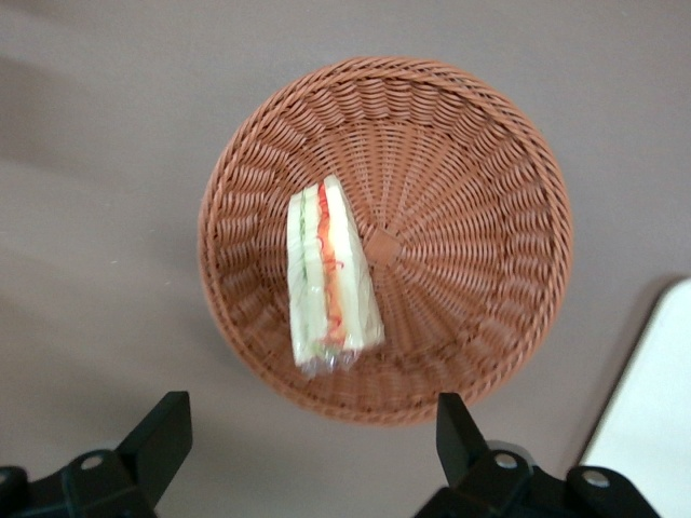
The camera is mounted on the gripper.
Looking down from my wrist, is the cream-white tray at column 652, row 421 off to my left? Answer yes or no. -> no
How far off are the gripper fingertips from the shallow reddish-brown basket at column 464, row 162? Answer in a sentence. -> I'd put it at 259 mm.
Give the along-axis distance from the fingertip plane to the sandwich. Tell me briefly. -> 130 mm in the pointing direction.
The cream-white tray: how far in front of the fingers, along the direction the hand points? Tell me briefly. -> About 221 mm along the axis.
up or down, gripper frame, gripper line to the sandwich, how far
Tell me briefly. -> 24 mm up in the tool frame.
